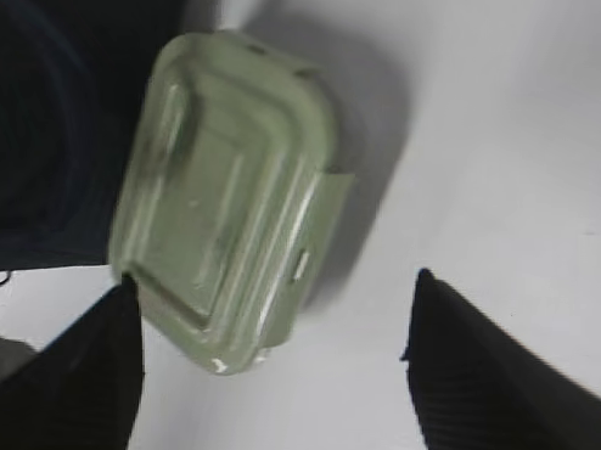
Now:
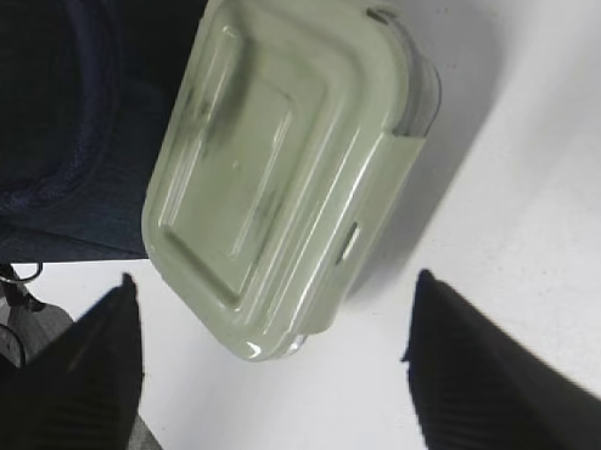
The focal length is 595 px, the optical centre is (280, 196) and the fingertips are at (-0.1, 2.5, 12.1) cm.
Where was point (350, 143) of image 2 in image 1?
[293, 182]
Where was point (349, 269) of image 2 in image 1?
[301, 289]
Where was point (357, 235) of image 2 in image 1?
[306, 259]
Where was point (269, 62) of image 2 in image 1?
[215, 115]
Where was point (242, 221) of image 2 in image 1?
[204, 253]
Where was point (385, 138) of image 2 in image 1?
[321, 176]
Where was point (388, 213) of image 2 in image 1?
[329, 239]
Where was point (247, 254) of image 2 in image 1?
[212, 281]
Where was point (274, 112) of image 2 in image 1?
[223, 157]
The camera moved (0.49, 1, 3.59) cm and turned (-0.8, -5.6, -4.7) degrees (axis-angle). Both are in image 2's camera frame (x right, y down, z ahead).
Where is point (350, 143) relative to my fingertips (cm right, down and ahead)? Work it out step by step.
Same point in image 1: (293, 182)
Lens distortion: small
Corrected for the turn = (293, 182) rotated by (0.8, 5.6, 4.7) degrees = (353, 177)
Disparity in y = 177 − 143 = 34 px
Pixels from centre = 177 − 196 = -19 px
Depth = (focal length × move down − pixels from centre × move ahead) / disparity = (595 × 1 − (-19) × 3.59) / 34 = (595 − (-68.21)) / 34 = 663.21 / 34 = 19.5 cm
Right of the camera = (x − centre x) × depth / focal length = (350 − 280) × 19.5 / 595 = 2.3 cm
Down from the camera = (y − centre y) × depth / focal length = (143 − 196) × 19.5 / 595 = -1.7 cm
From the fingertips = (right, down, depth) − fingertips = (2.3, -1.7, 19.5) − (-0.1, 2.5, 12.1) = (2.4, -4.2, 7.4) cm
Is that point where the fingertips would close? no
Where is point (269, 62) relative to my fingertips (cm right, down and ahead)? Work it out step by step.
Same point in image 1: (215, 115)
Lens distortion: small
Corrected for the turn = (215, 115) rotated by (0.8, 5.6, 4.7) degrees = (280, 104)
Disparity in y = 104 − 62 = 42 px
Pixels from centre = 104 − 196 = -92 px
Depth = (focal length × move down − pixels from centre × move ahead) / disparity = (595 × 1 − (-92) × 3.59) / 42 = (595 − (-330.28)) / 42 = 925.28 / 42 = 22.0 cm
Right of the camera = (x − centre x) × depth / focal length = (269 − 280) × 22.0 / 595 = -0.4 cm
Down from the camera = (y − centre y) × depth / focal length = (62 − 196) × 22.0 / 595 = -5.0 cm
From the fingertips = (right, down, depth) − fingertips = (-0.4, -5.0, 22.0) − (-0.1, 2.5, 12.1) = (-0.3, -7.5, 9.9) cm
Is that point where the fingertips would close? no
